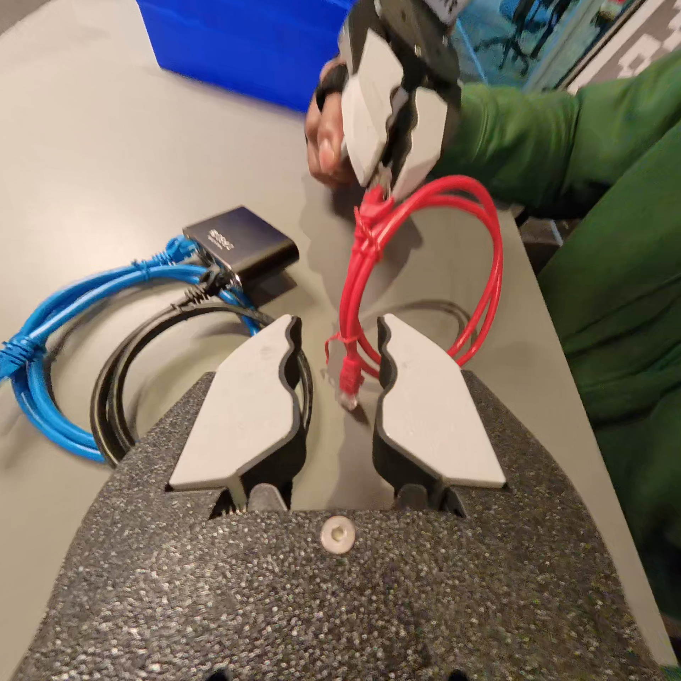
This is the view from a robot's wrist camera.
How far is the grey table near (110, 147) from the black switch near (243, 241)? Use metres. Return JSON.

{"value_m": 0.176}

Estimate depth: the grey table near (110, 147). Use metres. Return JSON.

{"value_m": 0.253}

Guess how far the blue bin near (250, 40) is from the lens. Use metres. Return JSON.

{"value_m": 0.293}

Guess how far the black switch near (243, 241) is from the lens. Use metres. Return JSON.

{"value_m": 0.202}

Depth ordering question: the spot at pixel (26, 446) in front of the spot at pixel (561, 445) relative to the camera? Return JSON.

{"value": true}

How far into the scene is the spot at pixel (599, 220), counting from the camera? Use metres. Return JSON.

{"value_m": 0.287}

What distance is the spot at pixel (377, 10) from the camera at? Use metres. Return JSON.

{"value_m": 0.170}

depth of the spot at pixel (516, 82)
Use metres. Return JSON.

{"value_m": 3.088}

